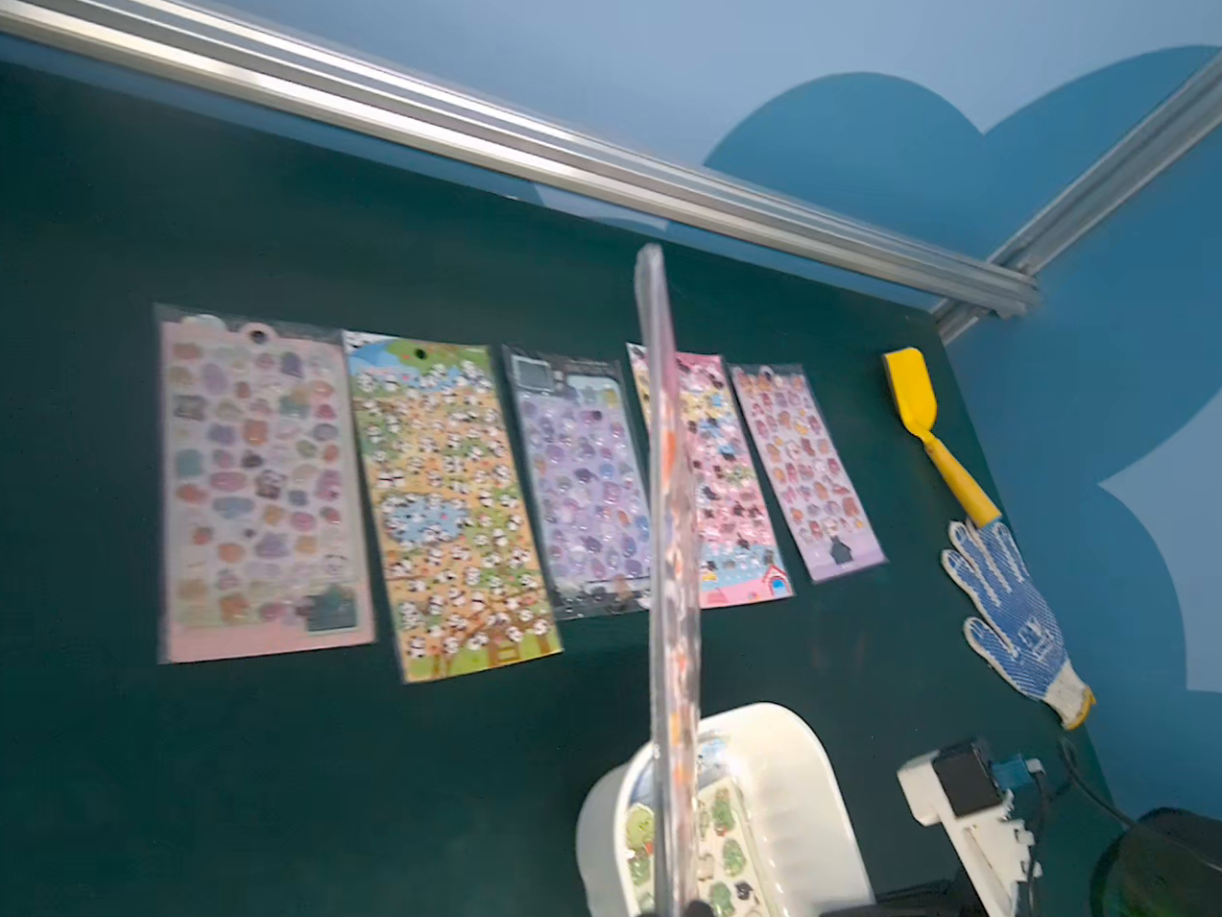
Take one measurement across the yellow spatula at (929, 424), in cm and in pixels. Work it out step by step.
Physical span ≈ 19.2 cm
Edge pixels: (894, 352), (980, 525)
Span in pixels = √((980 - 894)² + (525 - 352)²) = 193 px
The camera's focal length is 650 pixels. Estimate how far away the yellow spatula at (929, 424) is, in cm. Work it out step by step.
Depth = focal length × physical span / span in pixels = 650 × 19.2 / 193 = 64.7 cm
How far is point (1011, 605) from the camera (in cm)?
65.8
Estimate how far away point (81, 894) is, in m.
0.27
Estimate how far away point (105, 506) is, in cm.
32.3
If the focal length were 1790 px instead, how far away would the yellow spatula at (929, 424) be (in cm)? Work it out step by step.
Depth = focal length × physical span / span in pixels = 1790 × 19.2 / 193 = 178.1 cm
